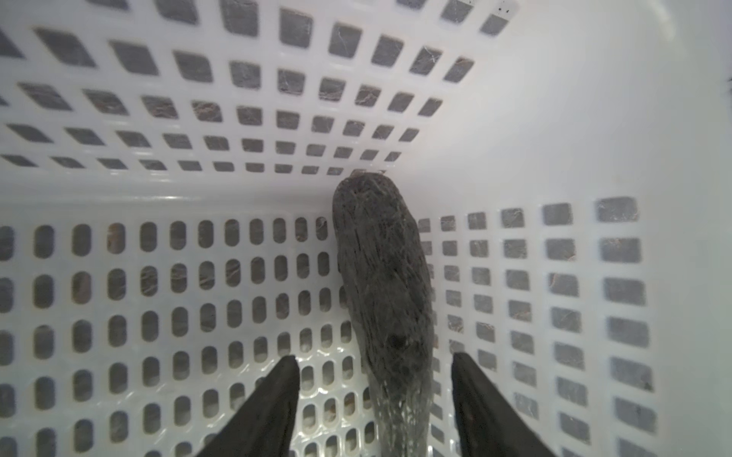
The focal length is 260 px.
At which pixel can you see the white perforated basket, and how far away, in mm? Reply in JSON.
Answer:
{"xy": [166, 198], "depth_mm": 97}

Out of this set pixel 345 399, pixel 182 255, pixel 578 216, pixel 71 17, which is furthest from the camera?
pixel 345 399

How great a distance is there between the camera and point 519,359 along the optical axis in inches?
3.34

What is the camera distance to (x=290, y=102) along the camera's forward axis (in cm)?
6.9

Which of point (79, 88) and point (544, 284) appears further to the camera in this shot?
point (544, 284)

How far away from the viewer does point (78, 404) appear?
87 mm

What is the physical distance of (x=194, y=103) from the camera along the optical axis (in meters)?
0.064

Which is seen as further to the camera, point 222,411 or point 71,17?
point 222,411

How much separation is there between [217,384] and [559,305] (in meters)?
0.124

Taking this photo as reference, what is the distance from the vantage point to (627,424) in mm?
63

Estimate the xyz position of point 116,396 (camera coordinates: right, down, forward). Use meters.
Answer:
(-0.089, 0.056, 0.090)

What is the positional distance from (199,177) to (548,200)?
11.5 centimetres

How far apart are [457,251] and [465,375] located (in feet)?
0.133

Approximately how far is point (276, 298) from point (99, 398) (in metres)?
0.063

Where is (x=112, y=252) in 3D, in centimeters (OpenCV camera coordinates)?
(-9.2, 0.9, 9.2)

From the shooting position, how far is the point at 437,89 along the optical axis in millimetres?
71

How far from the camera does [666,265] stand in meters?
0.056

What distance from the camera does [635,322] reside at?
0.199 ft
